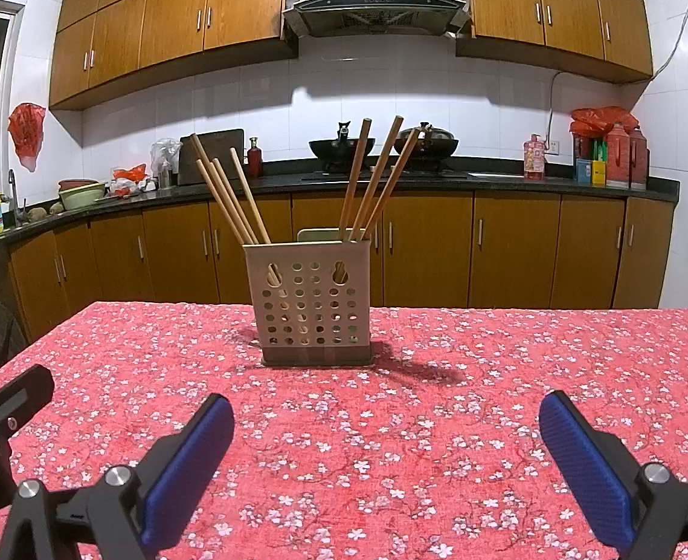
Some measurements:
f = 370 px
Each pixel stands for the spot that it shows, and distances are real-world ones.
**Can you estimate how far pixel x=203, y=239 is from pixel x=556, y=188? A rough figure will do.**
1.6 m

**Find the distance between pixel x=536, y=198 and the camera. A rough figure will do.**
1.4 m

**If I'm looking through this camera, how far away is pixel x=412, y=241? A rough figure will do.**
1.5 m

